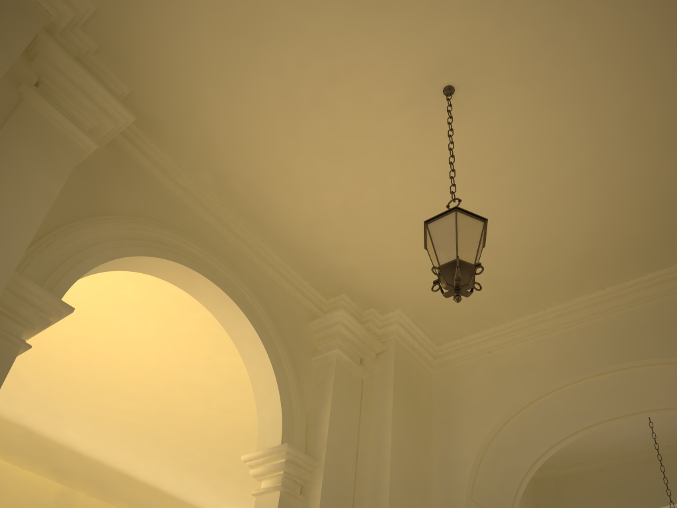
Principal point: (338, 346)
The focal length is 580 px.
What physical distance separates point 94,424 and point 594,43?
10.6 m

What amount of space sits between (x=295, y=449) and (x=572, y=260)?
12.8ft

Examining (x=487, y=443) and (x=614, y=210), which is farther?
(x=487, y=443)

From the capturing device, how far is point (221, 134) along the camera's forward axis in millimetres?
5867

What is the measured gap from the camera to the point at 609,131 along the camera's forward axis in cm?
546

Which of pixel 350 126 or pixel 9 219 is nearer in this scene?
pixel 9 219

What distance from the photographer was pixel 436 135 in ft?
18.6

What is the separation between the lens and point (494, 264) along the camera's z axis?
6978 mm

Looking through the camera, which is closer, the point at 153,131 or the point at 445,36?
the point at 445,36

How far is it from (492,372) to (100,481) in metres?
10.6

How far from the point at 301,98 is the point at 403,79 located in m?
0.97

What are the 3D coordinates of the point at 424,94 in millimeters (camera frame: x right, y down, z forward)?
(789, -2317, 5336)

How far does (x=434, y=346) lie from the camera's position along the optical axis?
27.3 feet

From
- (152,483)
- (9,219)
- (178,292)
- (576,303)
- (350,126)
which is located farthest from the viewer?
(152,483)

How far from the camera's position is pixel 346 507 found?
6.40 metres

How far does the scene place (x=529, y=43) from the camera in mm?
4889

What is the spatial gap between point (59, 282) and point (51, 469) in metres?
10.8

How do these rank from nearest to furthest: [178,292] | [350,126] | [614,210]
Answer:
[350,126] < [614,210] < [178,292]

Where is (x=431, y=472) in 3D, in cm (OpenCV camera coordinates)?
(120, 164, 751)

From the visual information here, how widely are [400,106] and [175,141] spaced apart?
7.64ft

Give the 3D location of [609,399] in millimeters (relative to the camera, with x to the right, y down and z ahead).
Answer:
(3440, 670, 7356)

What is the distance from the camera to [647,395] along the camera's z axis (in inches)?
283

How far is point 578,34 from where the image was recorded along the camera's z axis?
4789 millimetres
